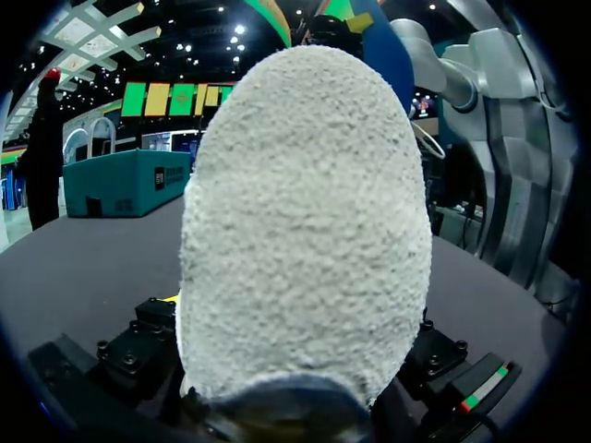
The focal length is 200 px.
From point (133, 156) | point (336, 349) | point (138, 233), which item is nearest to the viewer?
point (336, 349)

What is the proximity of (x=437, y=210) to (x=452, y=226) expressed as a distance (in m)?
0.208

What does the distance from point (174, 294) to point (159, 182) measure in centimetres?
37.3

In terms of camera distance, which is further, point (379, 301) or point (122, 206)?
point (122, 206)

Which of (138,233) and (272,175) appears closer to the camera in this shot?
(272,175)

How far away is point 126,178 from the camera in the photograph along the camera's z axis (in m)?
0.285

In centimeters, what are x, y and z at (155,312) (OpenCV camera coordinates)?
(-5.4, 3.7, 5.9)

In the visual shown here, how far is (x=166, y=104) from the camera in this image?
145.77 inches

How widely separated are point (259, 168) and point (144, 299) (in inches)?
6.14

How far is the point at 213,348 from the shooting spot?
0.044 m

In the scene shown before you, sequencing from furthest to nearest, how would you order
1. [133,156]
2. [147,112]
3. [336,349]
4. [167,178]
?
[147,112] > [167,178] > [133,156] > [336,349]

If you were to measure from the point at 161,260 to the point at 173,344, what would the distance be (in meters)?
0.166

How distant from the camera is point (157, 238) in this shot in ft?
0.780

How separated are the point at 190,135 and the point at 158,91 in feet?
5.675

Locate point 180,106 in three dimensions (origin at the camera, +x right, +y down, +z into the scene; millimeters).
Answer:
(-2854, -3008, 3906)

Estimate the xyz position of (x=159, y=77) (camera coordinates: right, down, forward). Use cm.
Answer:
(-341.5, -376.3, 321.0)

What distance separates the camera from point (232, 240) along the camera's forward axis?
1.87 inches

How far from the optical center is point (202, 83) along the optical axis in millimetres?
3882

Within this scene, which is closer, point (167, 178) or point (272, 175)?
point (272, 175)

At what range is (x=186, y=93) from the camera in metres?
3.814

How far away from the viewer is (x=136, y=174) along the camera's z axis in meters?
0.291

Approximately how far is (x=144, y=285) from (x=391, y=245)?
0.193 meters

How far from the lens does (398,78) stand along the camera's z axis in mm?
170
